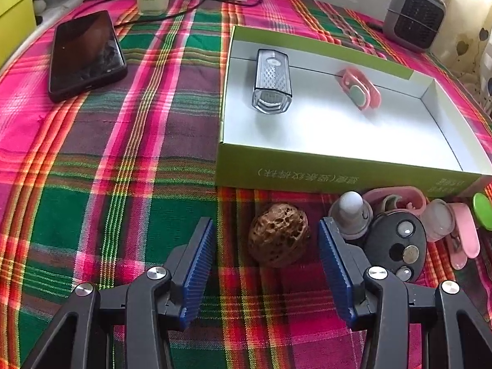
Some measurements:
What gripper opening do I need for the walnut at (278, 235)? 2.7 cm
How far into the scene is the plaid cloth at (53, 197), counting from the camera? 11.0 cm
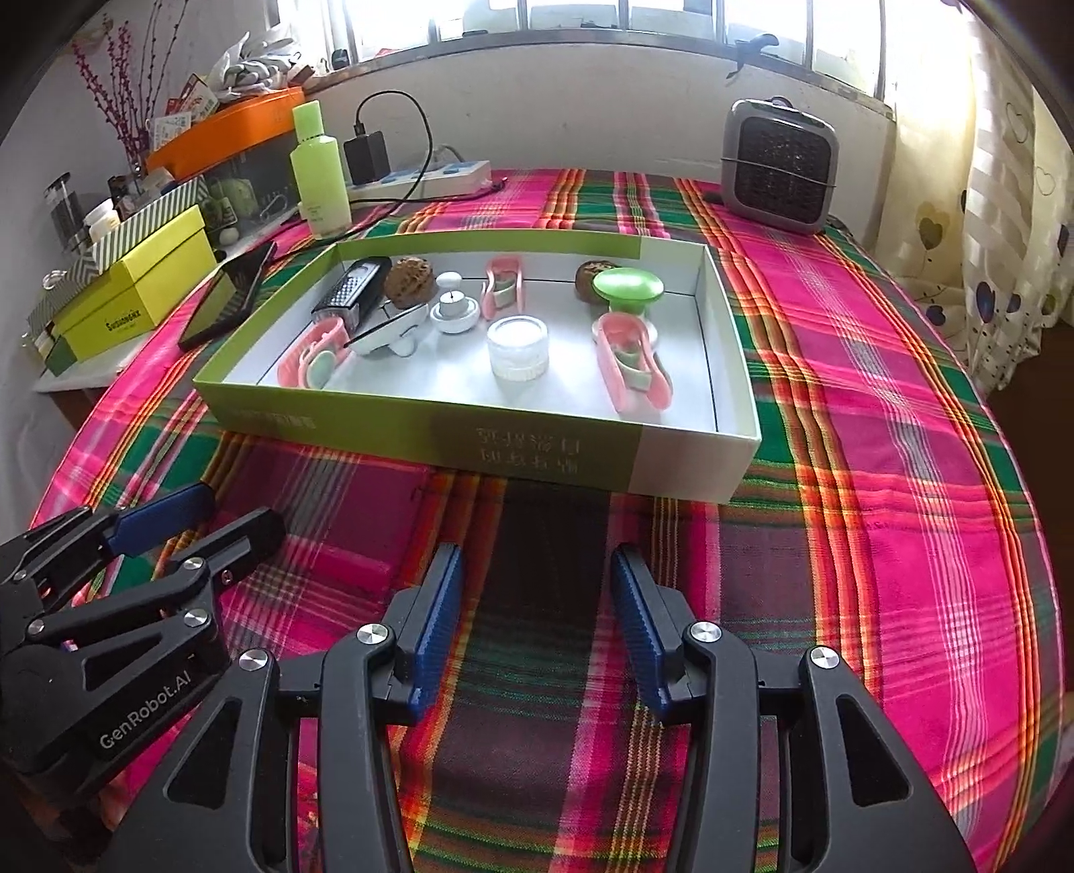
What gripper opening do I need for the round translucent white cap at (516, 340)? 2.6 cm
How far into the scene is the round translucent white cap at (516, 340), counting from the camera? 17.1 cm
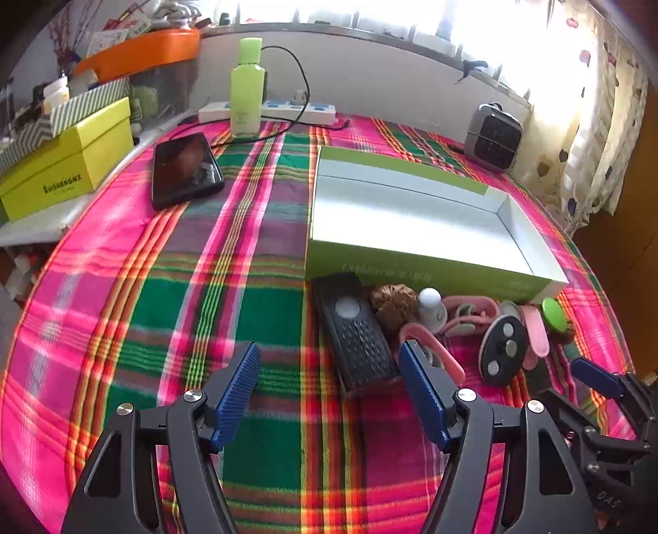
What gripper opening do I need for the black remote at (360, 347)? 2.6 cm
How far into the scene is the black phone at (186, 171), counting from the camera? 21.6 cm
